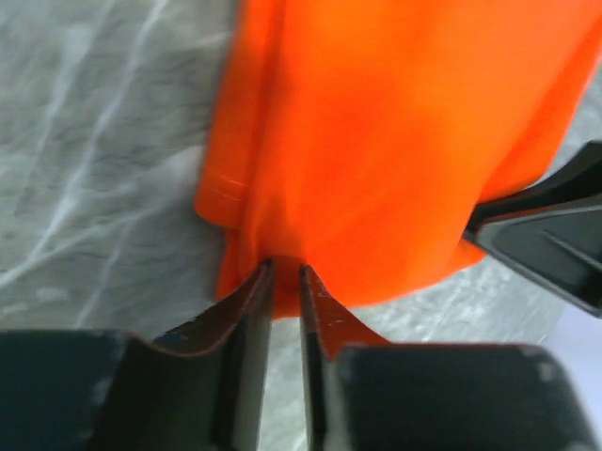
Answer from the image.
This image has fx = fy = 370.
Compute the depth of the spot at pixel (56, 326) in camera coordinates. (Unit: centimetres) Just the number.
11.7
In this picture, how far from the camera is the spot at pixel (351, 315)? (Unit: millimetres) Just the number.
93
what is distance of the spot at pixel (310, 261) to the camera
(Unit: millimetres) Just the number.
165
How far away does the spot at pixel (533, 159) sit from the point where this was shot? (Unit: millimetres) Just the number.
223
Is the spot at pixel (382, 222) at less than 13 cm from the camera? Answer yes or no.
no
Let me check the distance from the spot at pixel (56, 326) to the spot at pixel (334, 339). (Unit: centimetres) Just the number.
9.5
